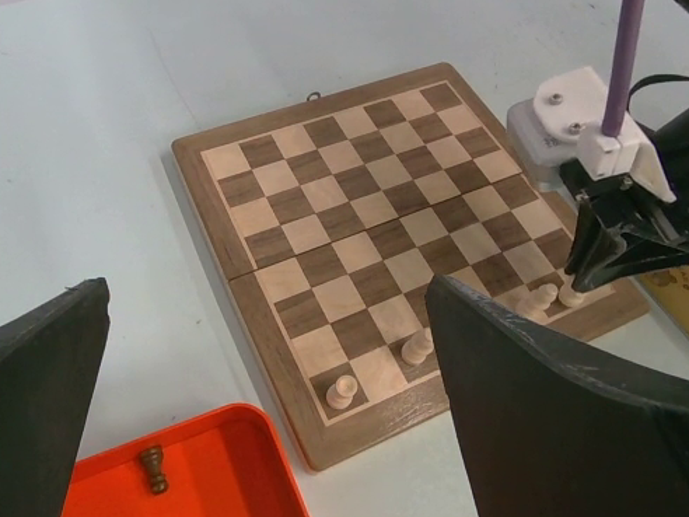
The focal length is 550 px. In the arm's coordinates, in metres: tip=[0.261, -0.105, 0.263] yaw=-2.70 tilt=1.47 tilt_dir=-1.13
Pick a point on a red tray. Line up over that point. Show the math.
Red tray: at (231, 503)
Spot straight below the gripper: (257, 465)
Offset right in the image ≈ -0.016 m
Offset up in the image ≈ -0.023 m
Image right, in the arm's axes = (cos(yaw), sin(yaw)) = (cos(-2.70), sin(-2.70)) = (-0.904, -0.427)
Image up, in the arm's axes = (-sin(yaw), cos(yaw)) = (0.427, -0.904)
Move = offset right × image right + offset up × image up = -0.016 × (-0.904, -0.427) + (-0.023) × (0.427, -0.904) = (0.005, 0.028) m
New position = tip + move = (0.261, -0.105) + (0.005, 0.028) = (0.266, -0.077) m
Length of the move = √(0.005² + 0.028²) = 0.028 m
Lined up to begin with (within 0.02 m)? 0.028 ≥ 0.02, so no
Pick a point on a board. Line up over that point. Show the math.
Board: at (346, 196)
Spot straight below the gripper: (257, 465)
Offset right in the image ≈ 0.070 m
Offset up in the image ≈ 0.199 m
Image right, in the arm's axes = (cos(yaw), sin(yaw)) = (cos(-2.70), sin(-2.70)) = (-0.904, -0.427)
Image up, in the arm's axes = (-sin(yaw), cos(yaw)) = (0.427, -0.904)
Move = offset right × image right + offset up × image up = 0.070 × (-0.904, -0.427) + 0.199 × (0.427, -0.904) = (0.022, -0.210) m
New position = tip + move = (0.261, -0.105) + (0.022, -0.210) = (0.283, -0.315) m
Length of the move = √(0.022² + (-0.210)²) = 0.211 m
Lined up to begin with (within 0.02 m)? 0.211 ≥ 0.02, so no
